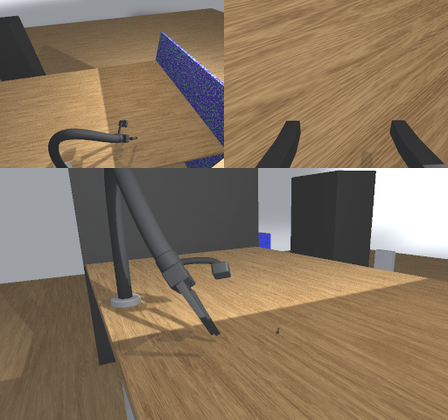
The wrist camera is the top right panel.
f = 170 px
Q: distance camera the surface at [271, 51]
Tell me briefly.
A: It's 132 mm away.
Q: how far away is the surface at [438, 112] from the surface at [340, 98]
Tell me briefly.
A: Close to 132 mm.
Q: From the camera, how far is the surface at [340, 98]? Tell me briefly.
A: Looks like 153 mm.
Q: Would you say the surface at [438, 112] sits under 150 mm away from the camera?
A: No
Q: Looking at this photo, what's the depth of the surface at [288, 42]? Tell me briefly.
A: 139 mm or so.
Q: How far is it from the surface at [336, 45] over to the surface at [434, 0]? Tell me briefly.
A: It comes to 173 mm.
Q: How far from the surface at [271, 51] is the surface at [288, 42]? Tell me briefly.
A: approx 15 mm
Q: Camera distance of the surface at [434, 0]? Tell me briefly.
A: Maybe 235 mm.
